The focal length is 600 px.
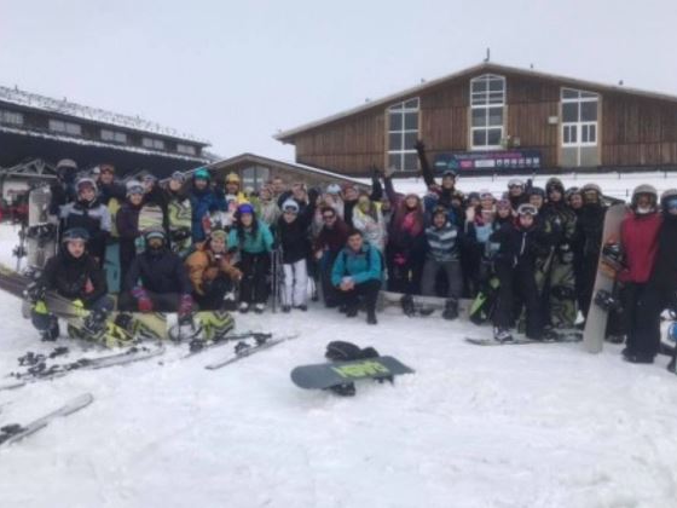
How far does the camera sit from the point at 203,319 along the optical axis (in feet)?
21.8

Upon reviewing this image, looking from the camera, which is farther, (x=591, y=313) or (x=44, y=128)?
(x=44, y=128)

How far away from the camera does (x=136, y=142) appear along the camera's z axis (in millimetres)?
40712

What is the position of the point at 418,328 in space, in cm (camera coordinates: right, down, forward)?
(99, 91, 738)

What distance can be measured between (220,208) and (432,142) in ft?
57.2

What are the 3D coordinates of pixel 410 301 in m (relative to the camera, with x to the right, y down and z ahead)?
(0.98, 0.65, 8.13)

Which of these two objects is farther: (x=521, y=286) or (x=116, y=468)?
(x=521, y=286)

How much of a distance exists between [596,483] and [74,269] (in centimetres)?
552

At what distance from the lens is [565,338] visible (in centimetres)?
683

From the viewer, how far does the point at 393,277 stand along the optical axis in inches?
346

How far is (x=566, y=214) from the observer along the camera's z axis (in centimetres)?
698

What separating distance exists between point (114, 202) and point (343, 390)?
15.6 ft

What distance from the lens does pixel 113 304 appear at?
664 centimetres

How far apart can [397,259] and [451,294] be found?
974mm

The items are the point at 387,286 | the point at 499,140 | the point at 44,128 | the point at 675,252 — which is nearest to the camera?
the point at 675,252

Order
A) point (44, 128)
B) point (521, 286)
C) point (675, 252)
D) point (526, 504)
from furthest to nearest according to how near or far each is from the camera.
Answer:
1. point (44, 128)
2. point (521, 286)
3. point (675, 252)
4. point (526, 504)

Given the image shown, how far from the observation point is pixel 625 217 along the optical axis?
634cm

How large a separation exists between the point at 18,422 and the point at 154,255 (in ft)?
10.1

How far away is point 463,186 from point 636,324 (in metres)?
15.7

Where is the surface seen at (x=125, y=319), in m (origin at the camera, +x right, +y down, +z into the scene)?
(-2.28, 0.70, 6.42)

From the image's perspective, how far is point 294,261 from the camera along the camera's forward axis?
821 cm

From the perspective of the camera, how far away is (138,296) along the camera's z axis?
6.72 metres

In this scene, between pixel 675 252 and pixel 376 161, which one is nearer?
pixel 675 252
